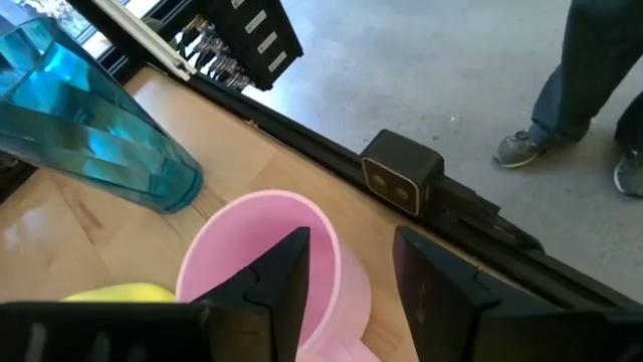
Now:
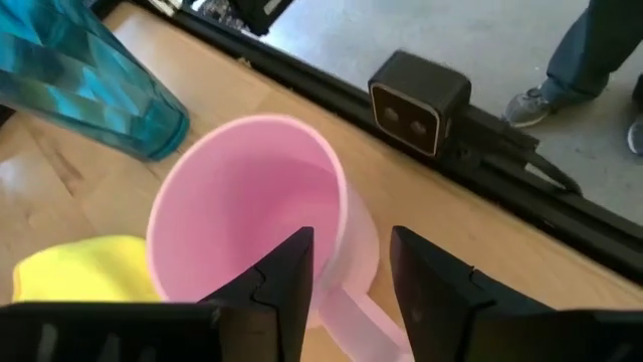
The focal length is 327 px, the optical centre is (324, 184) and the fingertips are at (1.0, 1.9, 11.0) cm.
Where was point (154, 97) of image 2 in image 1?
[171, 157]
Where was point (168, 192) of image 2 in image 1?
[193, 253]
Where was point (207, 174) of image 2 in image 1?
[227, 237]
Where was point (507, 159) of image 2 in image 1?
[477, 221]
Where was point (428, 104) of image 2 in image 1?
[408, 177]
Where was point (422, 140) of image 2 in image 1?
[406, 202]
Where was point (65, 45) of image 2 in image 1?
[92, 119]
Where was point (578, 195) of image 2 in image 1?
[540, 251]
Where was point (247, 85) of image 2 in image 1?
[255, 145]
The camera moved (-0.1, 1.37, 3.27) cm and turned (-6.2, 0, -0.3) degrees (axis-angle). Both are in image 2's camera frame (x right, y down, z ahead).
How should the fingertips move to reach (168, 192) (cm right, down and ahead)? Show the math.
Same point in image 1: (193, 253)
Lens distortion: small
Without the rotation = (193, 253) rotated by (6.2, 0, 0.3) degrees = (195, 216)
Disparity in x = 195 - 168 = 27 px
Pixels from centre = 195 - 324 = -129 px
Depth = (focal length × move right - pixels from centre × move ahead) / disparity = (327 × (-0.1) - (-129) × 3.27) / 27 = (-32.7 - (-421.83)) / 27 = 389.13 / 27 = 14.4 cm
Right of the camera = (x - centre x) × depth / focal length = (168 - 324) × 14.4 / 327 = -6.9 cm
Down from the camera = (y - centre y) × depth / focal length = (192 - 184) × 14.4 / 327 = 0.4 cm
From the fingertips = (right, down, depth) - fingertips = (-6.9, 0.4, 14.4) - (1.0, 1.9, 11.0) = (-7.9, -1.5, 3.4) cm
Between the fingers? no
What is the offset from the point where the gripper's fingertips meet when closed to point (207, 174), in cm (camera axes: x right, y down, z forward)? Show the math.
Same point in image 1: (227, 237)
Lens distortion: small
Without the rotation = (227, 237) rotated by (6.2, 0, 0.3) degrees = (228, 201)
Disparity in y = 201 - 174 = 27 px
Pixels from centre = 201 - 184 = 17 px
Depth = (focal length × move down - pixels from centre × move ahead) / disparity = (327 × 1.37 - 17 × 3.27) / 27 = (447.99 - 55.59) / 27 = 392.4 / 27 = 14.5 cm
Right of the camera = (x - centre x) × depth / focal length = (207 - 324) × 14.5 / 327 = -5.2 cm
Down from the camera = (y - centre y) × depth / focal length = (174 - 184) × 14.5 / 327 = -0.4 cm
From the fingertips = (right, down, depth) - fingertips = (-5.2, -0.4, 14.5) - (1.0, 1.9, 11.0) = (-6.2, -2.3, 3.5) cm
Between the fingers? no
